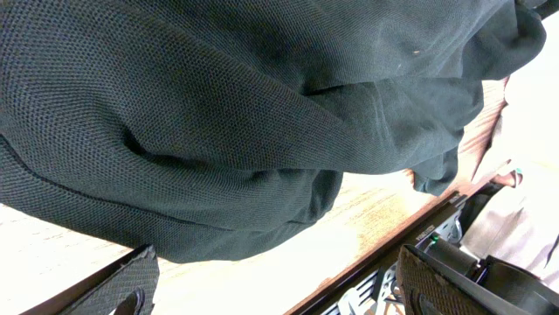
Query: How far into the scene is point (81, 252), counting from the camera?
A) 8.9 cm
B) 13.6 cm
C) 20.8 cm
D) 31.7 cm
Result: B) 13.6 cm
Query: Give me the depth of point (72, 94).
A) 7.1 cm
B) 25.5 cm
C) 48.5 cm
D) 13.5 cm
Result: A) 7.1 cm
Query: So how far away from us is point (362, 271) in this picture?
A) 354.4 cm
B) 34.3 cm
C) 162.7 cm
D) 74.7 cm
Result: B) 34.3 cm
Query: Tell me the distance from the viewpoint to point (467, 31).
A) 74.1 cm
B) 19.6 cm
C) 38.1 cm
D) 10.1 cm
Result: B) 19.6 cm
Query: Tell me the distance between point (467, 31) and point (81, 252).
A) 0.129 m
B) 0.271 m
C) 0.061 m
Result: B) 0.271 m
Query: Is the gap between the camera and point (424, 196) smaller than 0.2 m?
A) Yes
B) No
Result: B) No
